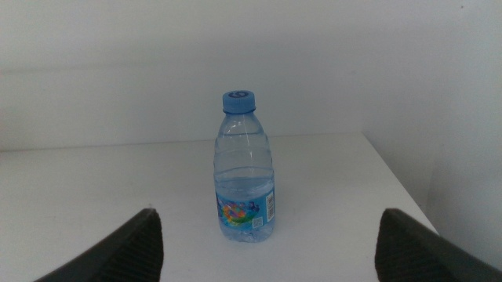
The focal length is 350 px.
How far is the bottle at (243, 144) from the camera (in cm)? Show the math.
Actual size ~ 16.6 cm
Edge pixels: (242, 91), (245, 241)
Size in the image = sqrt((245 - 242)**2 + (241 - 91)**2) = 150 px
Distance from the camera = focal length * actual size / size in the image = 350 * 16.6 / 150 = 38.7 cm
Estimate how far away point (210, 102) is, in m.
0.64
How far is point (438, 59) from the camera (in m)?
0.61
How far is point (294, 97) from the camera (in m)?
0.64
